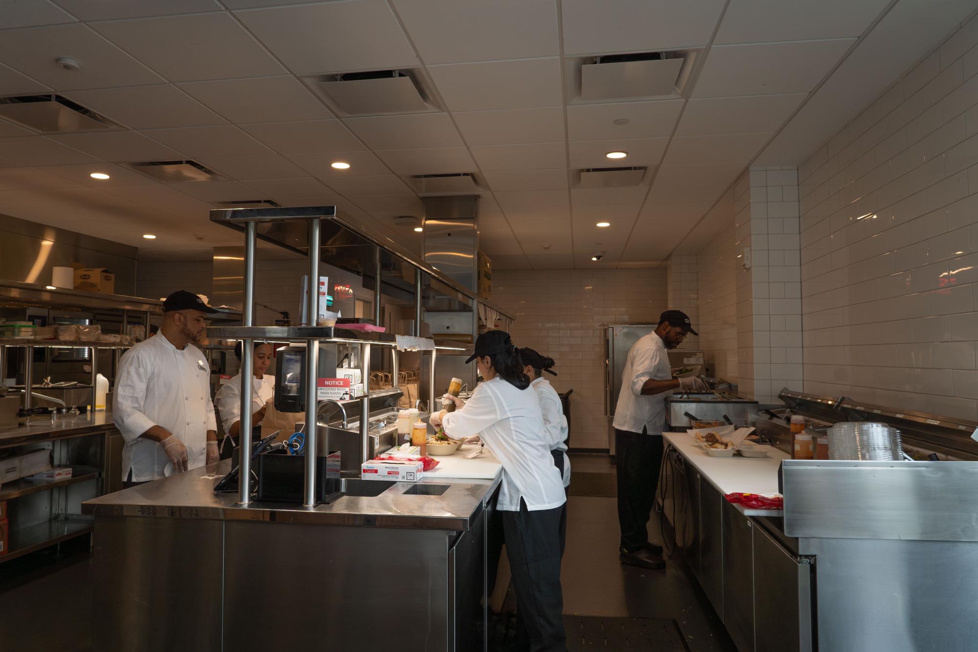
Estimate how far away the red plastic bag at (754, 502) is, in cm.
240.8
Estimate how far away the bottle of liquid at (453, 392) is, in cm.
461.7
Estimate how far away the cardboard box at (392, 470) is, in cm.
272.9
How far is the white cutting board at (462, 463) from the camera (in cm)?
302.7
